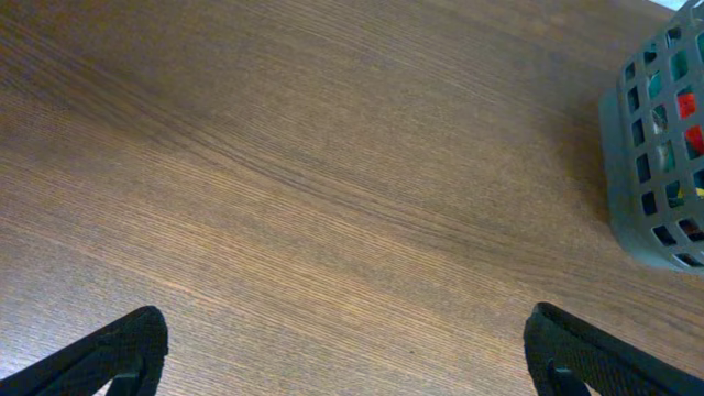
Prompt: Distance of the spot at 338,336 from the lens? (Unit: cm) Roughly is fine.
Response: ~27 centimetres

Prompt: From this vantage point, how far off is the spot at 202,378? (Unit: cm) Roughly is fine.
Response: ~25 centimetres

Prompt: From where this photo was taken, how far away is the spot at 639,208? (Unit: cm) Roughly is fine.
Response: ~30 centimetres

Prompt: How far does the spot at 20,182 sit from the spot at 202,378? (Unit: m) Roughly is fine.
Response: ~0.21 metres

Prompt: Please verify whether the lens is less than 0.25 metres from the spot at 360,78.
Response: no

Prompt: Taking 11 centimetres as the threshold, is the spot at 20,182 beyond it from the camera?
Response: yes

